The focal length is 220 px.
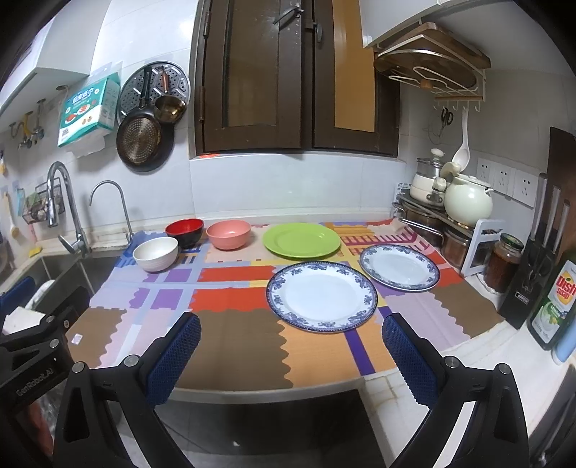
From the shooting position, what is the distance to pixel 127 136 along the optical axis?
47.9cm

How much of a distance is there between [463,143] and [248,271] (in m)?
0.706

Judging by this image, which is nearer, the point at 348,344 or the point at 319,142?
the point at 348,344

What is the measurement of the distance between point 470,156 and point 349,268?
50.6 centimetres

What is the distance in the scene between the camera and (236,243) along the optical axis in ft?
1.834

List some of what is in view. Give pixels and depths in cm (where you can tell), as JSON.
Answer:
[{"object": "colourful patterned mat", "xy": [230, 288], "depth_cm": 44.0}, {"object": "pink bowl", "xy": [228, 234]}, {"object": "kettle", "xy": [468, 205], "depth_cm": 41.5}, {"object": "knife block", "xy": [536, 266]}, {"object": "red-and-black bowl", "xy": [185, 231]}, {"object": "green plate", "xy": [300, 240], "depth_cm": 63.6}]

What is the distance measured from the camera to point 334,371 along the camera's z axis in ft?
0.892

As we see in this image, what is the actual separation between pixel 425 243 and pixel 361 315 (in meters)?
0.411

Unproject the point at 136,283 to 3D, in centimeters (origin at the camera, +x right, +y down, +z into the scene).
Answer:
(-36.8, 8.5, 42.9)

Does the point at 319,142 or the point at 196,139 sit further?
the point at 319,142

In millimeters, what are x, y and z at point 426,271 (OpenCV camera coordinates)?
(340, 60, 481)

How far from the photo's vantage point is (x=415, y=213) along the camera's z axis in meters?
0.628

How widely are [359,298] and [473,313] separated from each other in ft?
0.889

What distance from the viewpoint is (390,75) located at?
1.538 ft

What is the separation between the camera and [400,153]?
72.4 centimetres

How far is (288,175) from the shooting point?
674 millimetres

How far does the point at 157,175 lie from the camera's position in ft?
1.966

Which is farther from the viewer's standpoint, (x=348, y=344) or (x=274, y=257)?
(x=274, y=257)
